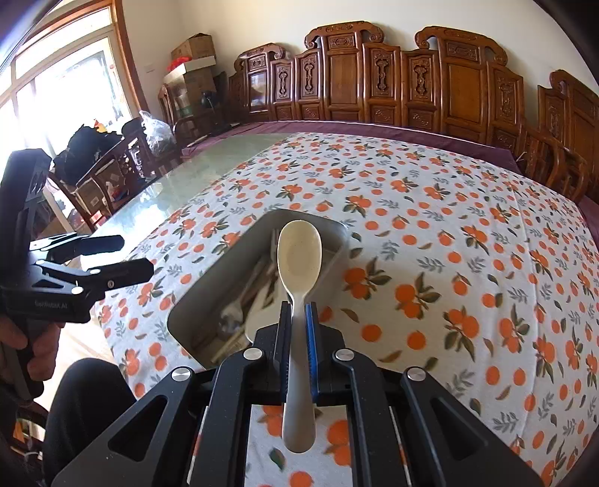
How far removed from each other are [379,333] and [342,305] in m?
0.053

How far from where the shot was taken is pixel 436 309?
21.7 centimetres

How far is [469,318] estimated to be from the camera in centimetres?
19.8

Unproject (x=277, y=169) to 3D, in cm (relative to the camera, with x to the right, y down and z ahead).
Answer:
(-5.0, -20.1, 53.2)

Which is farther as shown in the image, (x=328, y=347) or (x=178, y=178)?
(x=178, y=178)

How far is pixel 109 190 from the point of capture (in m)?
1.053

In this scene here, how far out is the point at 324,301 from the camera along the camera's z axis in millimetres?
238

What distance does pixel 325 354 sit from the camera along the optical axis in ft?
0.268

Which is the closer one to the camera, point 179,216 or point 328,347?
point 328,347

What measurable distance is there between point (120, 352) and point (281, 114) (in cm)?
165.8

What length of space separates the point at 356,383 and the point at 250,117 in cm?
195.9

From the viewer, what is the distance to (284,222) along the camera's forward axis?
314 mm

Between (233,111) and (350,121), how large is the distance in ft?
3.566

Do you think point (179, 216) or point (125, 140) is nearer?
point (179, 216)

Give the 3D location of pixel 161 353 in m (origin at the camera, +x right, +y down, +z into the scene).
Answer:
(-0.172, 0.126, 0.233)

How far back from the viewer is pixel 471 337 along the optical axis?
18.2cm

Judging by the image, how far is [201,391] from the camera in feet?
0.211

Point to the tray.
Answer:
(339, 240)
